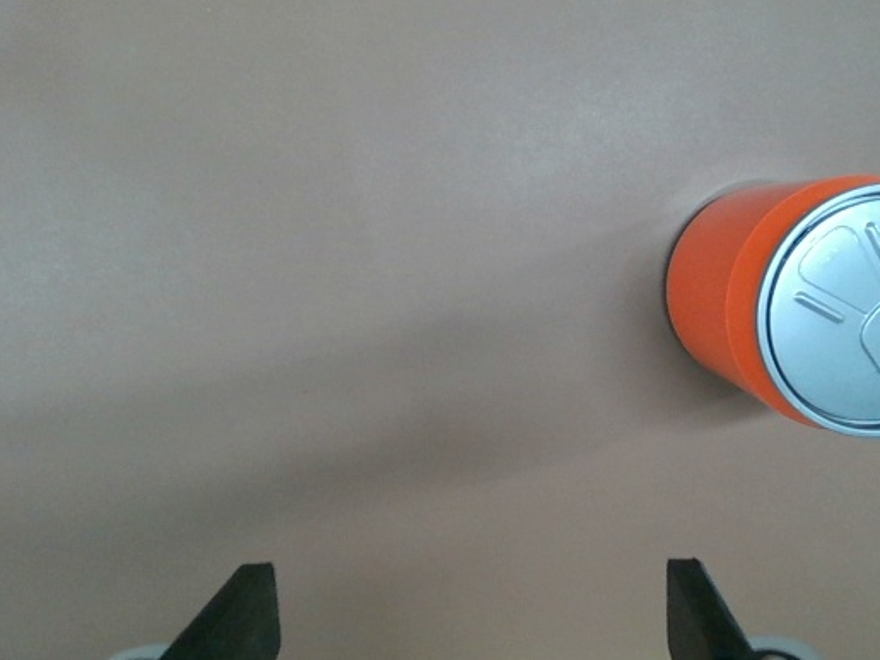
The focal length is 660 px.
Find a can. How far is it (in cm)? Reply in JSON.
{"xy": [844, 296], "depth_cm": 42.5}
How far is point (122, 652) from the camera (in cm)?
66.6
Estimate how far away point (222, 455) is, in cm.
63.8
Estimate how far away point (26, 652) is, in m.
0.663
